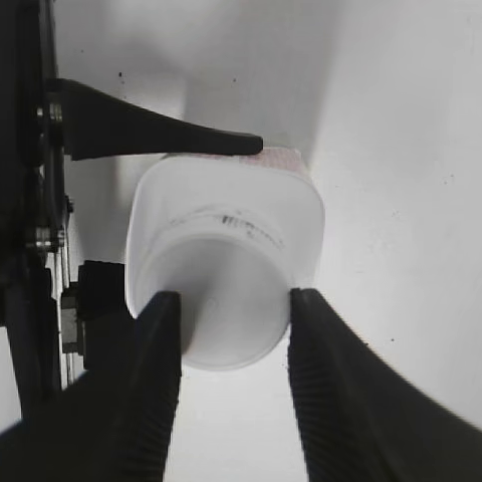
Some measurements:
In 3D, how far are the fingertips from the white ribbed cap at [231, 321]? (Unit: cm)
0.3 cm in a straight line.
